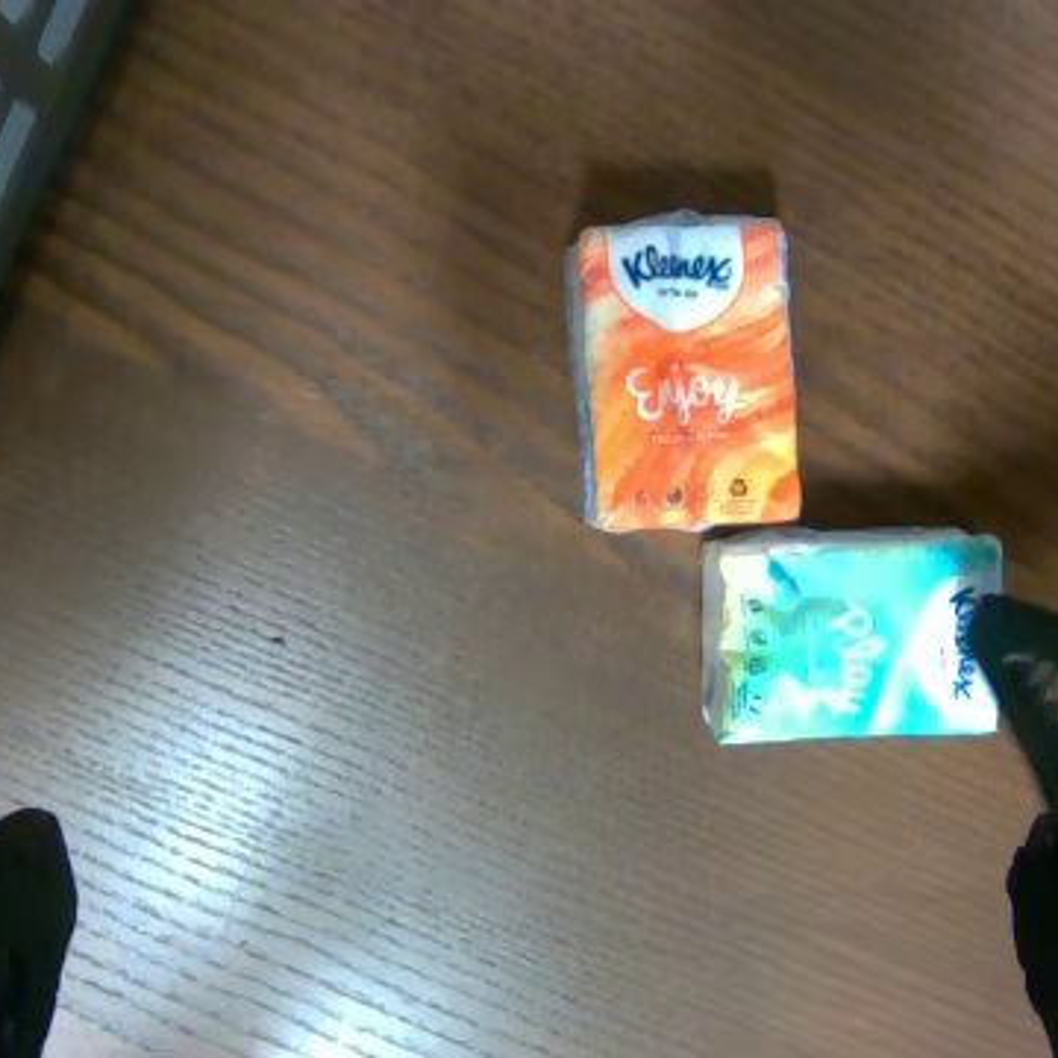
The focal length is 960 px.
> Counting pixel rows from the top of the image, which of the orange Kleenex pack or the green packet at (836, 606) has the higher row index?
the green packet
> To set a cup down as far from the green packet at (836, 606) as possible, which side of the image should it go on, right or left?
left
